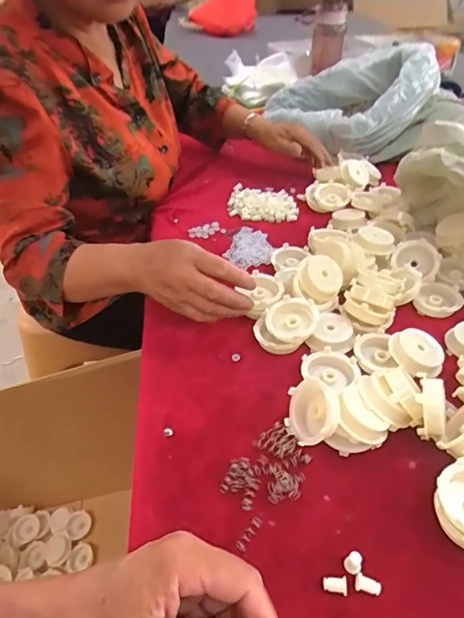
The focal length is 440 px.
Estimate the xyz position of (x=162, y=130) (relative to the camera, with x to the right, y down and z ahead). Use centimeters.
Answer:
(-12.1, -30.9, 76.0)

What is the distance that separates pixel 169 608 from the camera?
0.252 m

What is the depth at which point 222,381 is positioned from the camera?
18.43 inches

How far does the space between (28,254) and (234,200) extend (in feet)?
1.152

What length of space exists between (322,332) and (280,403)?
0.101m

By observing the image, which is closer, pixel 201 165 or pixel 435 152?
pixel 435 152

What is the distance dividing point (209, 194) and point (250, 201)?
3.69 inches

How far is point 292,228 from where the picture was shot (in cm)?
71.2

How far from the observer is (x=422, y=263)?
592mm

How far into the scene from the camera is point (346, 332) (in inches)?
19.49

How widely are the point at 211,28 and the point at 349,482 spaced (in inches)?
95.43

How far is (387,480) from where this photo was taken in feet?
1.257

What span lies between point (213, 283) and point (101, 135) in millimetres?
322

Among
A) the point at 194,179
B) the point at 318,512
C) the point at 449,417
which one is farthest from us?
the point at 194,179

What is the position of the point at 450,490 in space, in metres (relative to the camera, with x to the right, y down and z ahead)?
(0.171, 0.142, 0.354)

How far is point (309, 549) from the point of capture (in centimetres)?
34.1

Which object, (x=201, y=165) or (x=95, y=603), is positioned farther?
(x=201, y=165)

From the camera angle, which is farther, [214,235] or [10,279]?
[214,235]

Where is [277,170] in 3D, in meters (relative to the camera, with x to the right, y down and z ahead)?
(0.086, -0.265, 0.843)

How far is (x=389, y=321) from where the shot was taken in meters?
0.508

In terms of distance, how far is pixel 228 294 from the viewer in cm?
46.1

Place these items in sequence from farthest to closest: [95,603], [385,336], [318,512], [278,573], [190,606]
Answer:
[385,336] > [318,512] > [278,573] > [190,606] > [95,603]

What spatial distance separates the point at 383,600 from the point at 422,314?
1.089 feet
